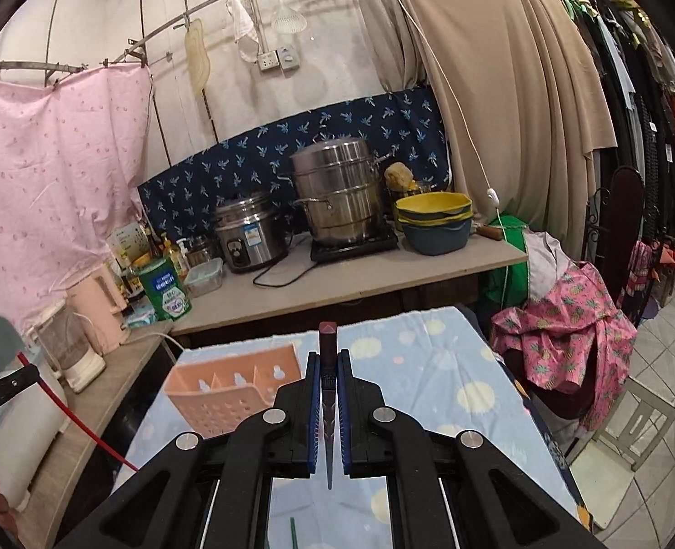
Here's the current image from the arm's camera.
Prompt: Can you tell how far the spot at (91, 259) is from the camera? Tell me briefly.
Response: 31.4 inches, roughly.

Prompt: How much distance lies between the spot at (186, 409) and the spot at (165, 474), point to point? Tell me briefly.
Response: approx 13.1 inches

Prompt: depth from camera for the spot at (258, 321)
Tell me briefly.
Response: Depth: 29.9 inches.

